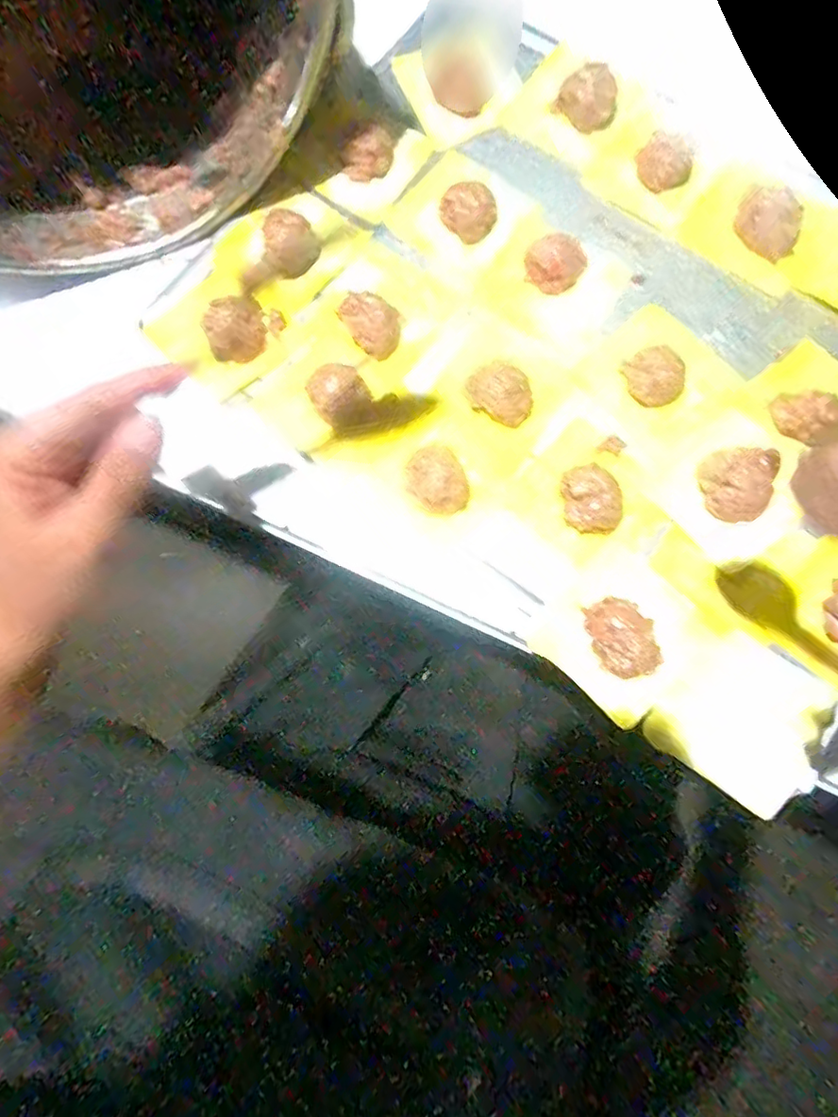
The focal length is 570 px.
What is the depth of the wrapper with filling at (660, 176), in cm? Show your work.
Opposite edges: (683, 115), (609, 205)
Physical size: about 7.4 cm
Apparent size = sqrt((683 - 609)^2 + (205 - 115)^2) = 117 px
Depth = focal length * physical size / apparent size = 570 * 7.4 / 117 = 36.1 cm
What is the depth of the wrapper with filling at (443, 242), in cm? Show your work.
Opposite edges: (497, 175), (424, 263)
Physical size: about 7.1 cm
Apparent size = sqrt((497 - 424)^2 + (263 - 175)^2) = 114 px
Depth = focal length * physical size / apparent size = 570 * 7.1 / 114 = 35.5 cm
